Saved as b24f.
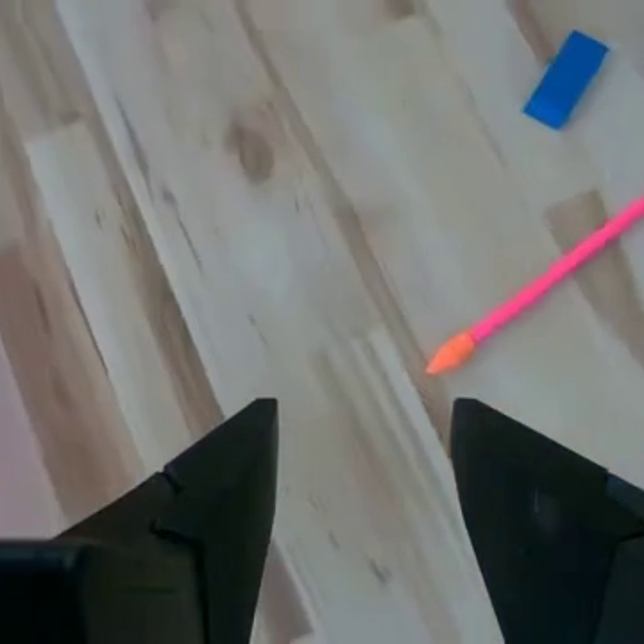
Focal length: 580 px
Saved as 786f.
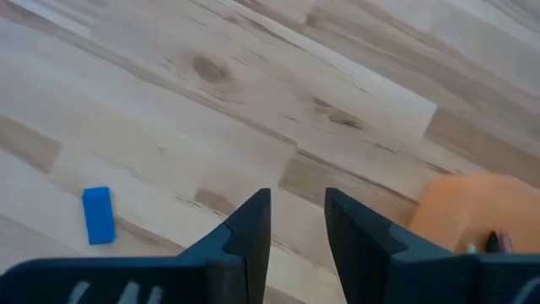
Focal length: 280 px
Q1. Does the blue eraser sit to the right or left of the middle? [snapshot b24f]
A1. right

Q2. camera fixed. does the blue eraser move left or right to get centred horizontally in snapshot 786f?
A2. right

